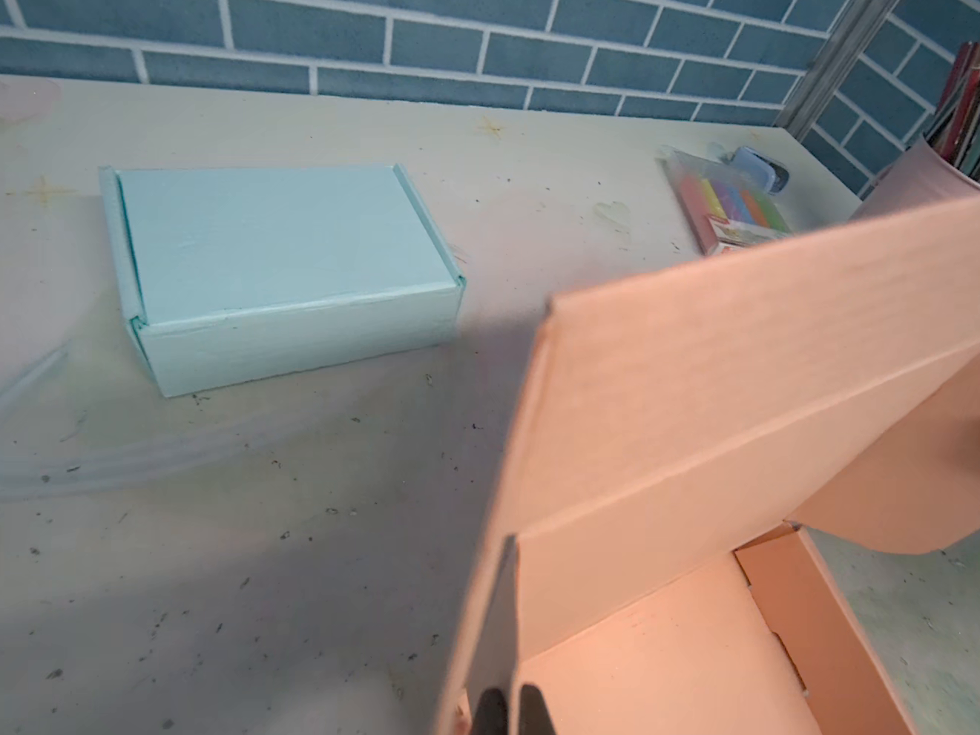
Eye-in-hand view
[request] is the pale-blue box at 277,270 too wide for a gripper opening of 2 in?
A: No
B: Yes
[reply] B
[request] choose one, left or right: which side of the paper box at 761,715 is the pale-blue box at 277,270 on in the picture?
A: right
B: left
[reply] B
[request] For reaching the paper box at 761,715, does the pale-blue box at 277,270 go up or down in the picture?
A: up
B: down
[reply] B
